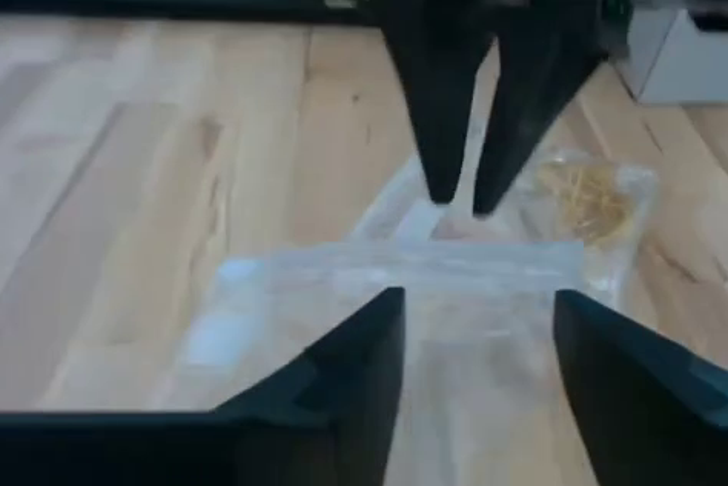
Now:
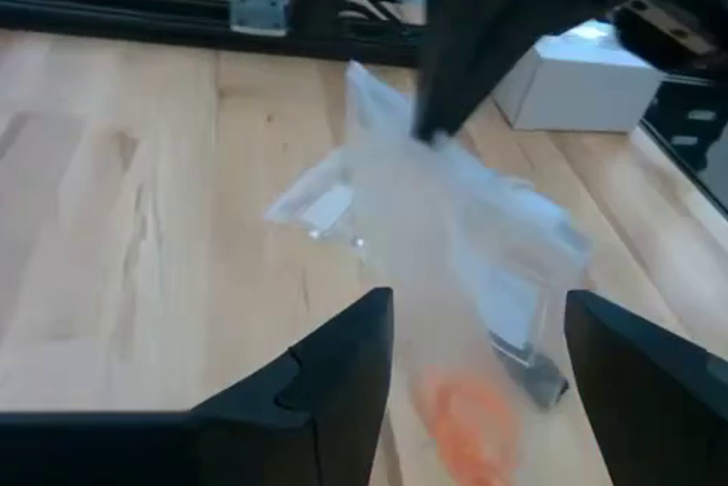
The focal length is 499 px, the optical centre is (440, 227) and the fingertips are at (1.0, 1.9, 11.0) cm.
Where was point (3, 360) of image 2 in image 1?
[69, 362]
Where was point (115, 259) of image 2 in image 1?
[185, 257]
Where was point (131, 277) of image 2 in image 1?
[195, 276]
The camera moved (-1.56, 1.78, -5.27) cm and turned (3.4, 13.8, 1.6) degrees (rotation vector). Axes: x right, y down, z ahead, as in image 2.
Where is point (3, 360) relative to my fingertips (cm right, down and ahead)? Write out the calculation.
Match in image 1: (69, 362)
Lens distortion: small
Without the rotation = (69, 362) rotated by (-3.4, -13.8, -1.6) degrees = (-170, 450)
Disparity in x = -170 − 3 = -173 px
Pixels from centre = -170 − 440 = -610 px
Depth = (focal length × move right − pixels from centre × move ahead) ÷ disparity = (499 × (-1.56) − (-610) × (-5.27)) ÷ (-173) = (-778.44 − 3214.7) ÷ (-173) = -3993.14 ÷ (-173) = 23.1 cm
Right of the camera ≈ -20.5 cm
Down from the camera ≈ 6.2 cm
From the fingertips = (right, down, depth) − fingertips = (-20.5, 6.2, 23.1) − (1.0, 1.9, 11.0) = (-21.5, 4.3, 12.1) cm
Would the fingertips close on that exact spot? no
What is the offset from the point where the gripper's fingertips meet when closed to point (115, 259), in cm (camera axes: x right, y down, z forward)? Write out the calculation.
Match in image 1: (185, 257)
Lens distortion: small
Without the rotation = (185, 257) rotated by (-3.4, -13.8, -1.6) degrees = (7, 305)
Disparity in x = 7 − 115 = -108 px
Pixels from centre = 7 − 440 = -433 px
Depth = (focal length × move right − pixels from centre × move ahead) ÷ disparity = (499 × (-1.56) − (-433) × (-5.27)) ÷ (-108) = (-778.44 − 2281.91) ÷ (-108) = -3060.35 ÷ (-108) = 28.3 cm
Right of the camera ≈ -18.6 cm
Down from the camera ≈ 1.8 cm
From the fingertips = (right, down, depth) − fingertips = (-18.6, 1.8, 28.3) − (1.0, 1.9, 11.0) = (-19.6, -0.1, 17.3) cm
Would the fingertips close on that exact spot? no
